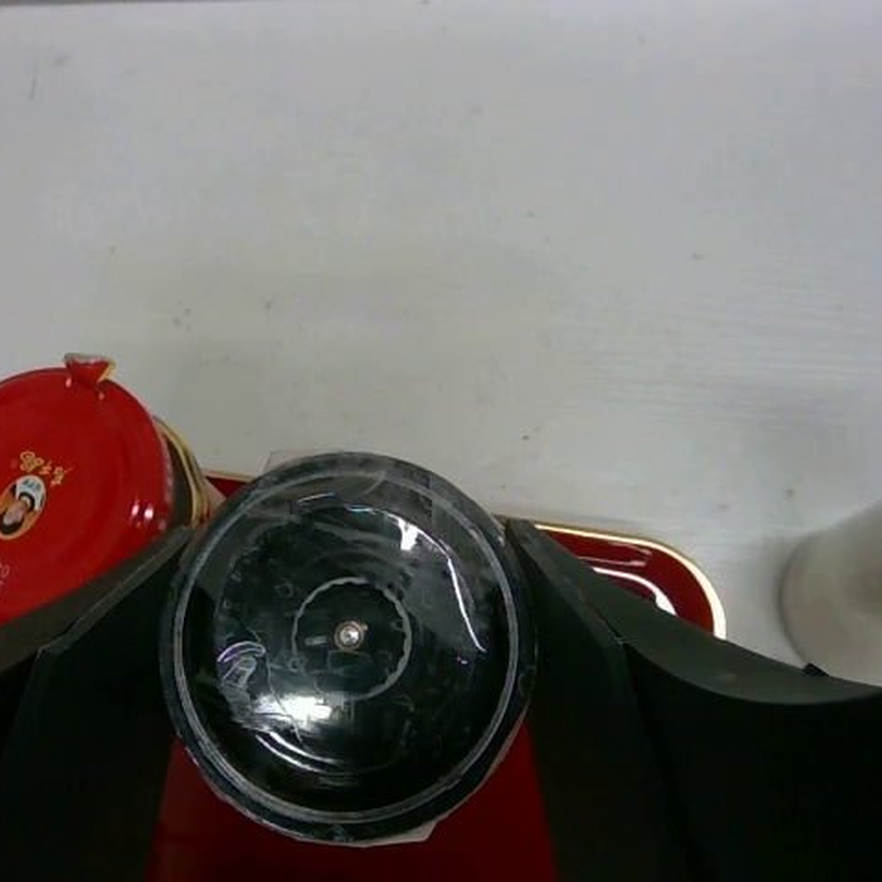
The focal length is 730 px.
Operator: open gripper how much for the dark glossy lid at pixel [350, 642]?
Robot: Something like 61 mm.
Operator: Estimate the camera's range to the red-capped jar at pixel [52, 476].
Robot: 167 mm, roughly.
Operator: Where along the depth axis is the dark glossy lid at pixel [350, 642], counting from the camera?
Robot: 116 mm or so.
